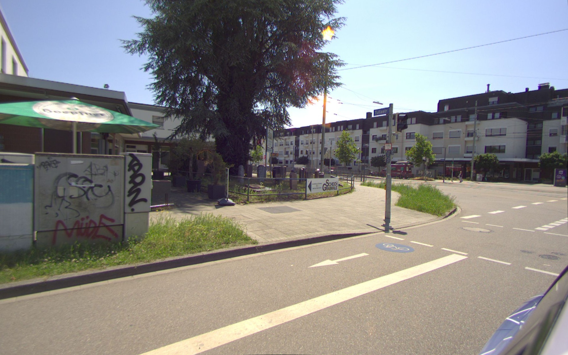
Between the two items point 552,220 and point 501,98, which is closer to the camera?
point 552,220

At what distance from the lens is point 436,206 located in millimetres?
10773

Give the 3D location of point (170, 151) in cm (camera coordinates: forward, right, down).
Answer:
(1371, -511, -100)

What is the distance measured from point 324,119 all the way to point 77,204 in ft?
81.8

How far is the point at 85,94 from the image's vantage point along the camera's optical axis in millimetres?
11189

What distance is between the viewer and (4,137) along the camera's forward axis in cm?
1078

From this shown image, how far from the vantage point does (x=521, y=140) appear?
159ft

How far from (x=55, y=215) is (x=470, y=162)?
5949 cm

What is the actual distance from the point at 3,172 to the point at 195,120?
13989 mm

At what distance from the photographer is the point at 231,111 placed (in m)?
19.0

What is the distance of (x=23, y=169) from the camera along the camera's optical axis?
4.23 metres

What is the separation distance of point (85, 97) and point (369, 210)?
446 inches

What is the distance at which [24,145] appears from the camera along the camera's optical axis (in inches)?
438

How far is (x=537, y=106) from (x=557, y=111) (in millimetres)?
2971

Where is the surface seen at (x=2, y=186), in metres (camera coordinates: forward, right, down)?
(4.10, -3.88, 0.17)

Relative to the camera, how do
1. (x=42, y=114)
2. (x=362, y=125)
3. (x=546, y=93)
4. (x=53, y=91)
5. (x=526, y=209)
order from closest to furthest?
(x=42, y=114) < (x=53, y=91) < (x=526, y=209) < (x=546, y=93) < (x=362, y=125)

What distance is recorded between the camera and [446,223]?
9.11 metres

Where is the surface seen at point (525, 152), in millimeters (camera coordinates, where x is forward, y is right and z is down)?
(49526, 41302, -3485)

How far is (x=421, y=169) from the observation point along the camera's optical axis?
56.6 meters

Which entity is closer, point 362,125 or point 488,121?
point 488,121

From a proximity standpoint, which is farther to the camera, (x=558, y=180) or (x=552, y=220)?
(x=558, y=180)

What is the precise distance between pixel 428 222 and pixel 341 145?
52307 millimetres

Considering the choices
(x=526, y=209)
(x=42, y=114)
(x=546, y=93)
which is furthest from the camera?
(x=546, y=93)
